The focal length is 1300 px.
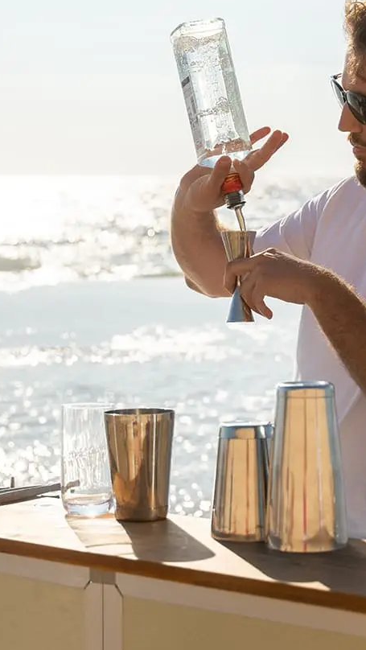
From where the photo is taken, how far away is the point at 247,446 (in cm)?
174

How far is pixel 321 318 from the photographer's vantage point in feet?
6.55

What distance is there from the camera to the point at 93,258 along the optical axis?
2196cm

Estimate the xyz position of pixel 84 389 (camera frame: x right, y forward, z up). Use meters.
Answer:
(-0.91, 12.23, -0.59)

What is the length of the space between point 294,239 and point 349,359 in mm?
635

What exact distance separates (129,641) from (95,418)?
13.0 inches

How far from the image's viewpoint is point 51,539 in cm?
182

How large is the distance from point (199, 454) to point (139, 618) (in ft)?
23.4

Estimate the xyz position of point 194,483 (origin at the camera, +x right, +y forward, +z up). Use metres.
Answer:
(0.07, 8.16, -0.97)

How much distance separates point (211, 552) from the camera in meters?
1.70

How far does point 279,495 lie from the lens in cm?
169

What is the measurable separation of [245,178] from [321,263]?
1.64 ft

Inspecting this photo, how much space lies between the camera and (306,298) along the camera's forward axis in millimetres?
1954

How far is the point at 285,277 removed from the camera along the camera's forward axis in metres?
1.93

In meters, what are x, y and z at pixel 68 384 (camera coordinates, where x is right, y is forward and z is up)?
(-1.06, 12.42, -0.55)

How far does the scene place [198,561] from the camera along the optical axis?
164cm

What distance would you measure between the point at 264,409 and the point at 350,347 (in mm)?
8800

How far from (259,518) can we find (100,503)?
285mm
